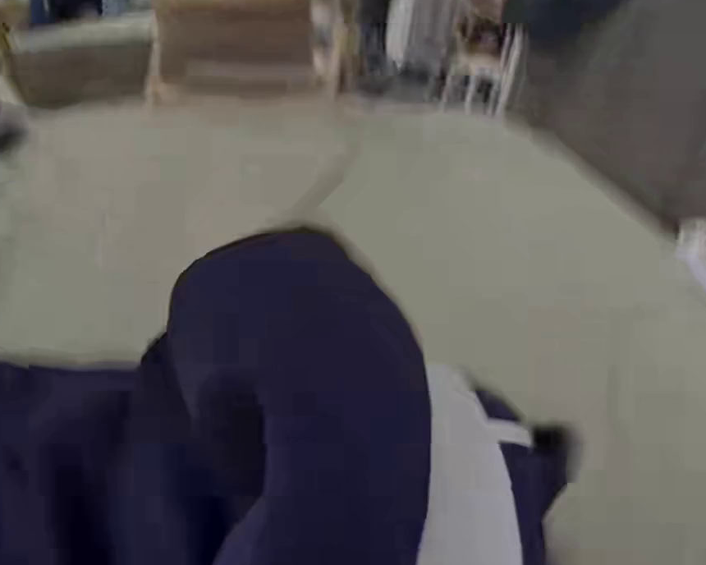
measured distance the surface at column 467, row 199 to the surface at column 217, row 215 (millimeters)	262
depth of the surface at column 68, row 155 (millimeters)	519
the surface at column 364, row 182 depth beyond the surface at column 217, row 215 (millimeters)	90
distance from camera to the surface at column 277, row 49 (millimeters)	1099
